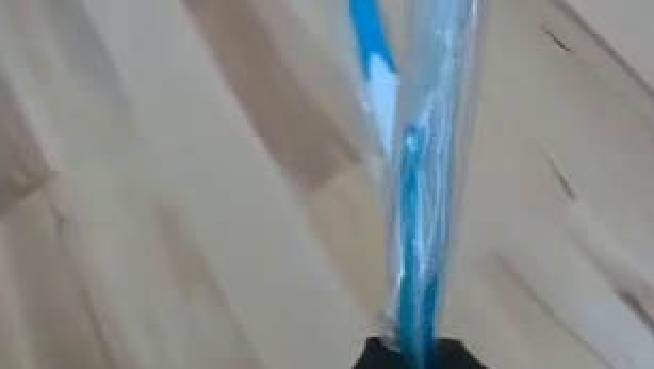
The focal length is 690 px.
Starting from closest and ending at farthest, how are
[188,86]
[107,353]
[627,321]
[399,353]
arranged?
[399,353]
[627,321]
[107,353]
[188,86]

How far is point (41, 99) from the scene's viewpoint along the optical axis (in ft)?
1.15

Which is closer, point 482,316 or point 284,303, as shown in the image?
point 482,316

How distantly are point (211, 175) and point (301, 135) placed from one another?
0.04 m

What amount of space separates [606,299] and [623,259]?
15 mm

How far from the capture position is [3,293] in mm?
310

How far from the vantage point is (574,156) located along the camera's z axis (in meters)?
0.25

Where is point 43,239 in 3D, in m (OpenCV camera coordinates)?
(-0.128, 0.026, 0.315)

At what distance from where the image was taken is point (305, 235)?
0.889 ft

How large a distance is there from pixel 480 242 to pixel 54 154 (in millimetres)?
206

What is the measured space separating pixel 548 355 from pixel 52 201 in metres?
0.23

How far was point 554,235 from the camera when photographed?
0.780 feet

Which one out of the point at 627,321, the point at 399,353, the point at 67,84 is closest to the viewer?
the point at 399,353

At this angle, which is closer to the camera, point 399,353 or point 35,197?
point 399,353

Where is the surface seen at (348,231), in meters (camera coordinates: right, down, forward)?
(0.008, 0.019, 0.265)

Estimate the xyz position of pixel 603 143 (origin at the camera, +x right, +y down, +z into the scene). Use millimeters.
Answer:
(99, -14, 246)

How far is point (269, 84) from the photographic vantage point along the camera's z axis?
0.31m

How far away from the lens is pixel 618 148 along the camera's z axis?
0.24 metres

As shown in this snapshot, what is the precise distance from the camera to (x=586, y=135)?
0.25m

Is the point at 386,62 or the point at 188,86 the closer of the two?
the point at 386,62

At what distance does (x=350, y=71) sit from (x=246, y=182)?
0.209 ft

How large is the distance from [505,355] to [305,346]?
73mm

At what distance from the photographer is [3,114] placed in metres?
0.36
